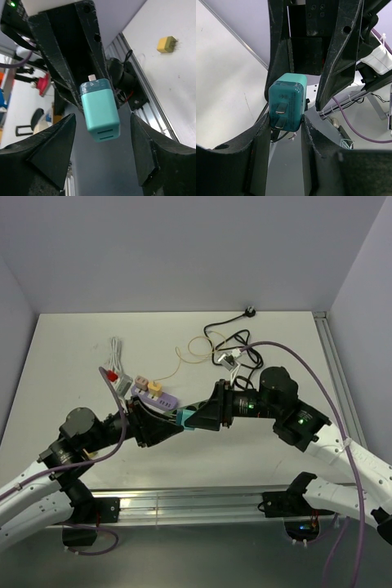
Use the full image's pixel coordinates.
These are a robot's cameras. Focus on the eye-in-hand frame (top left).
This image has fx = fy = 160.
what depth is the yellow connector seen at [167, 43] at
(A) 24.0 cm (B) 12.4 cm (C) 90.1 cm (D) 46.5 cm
D
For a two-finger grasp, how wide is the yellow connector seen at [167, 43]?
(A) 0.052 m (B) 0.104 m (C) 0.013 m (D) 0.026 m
A
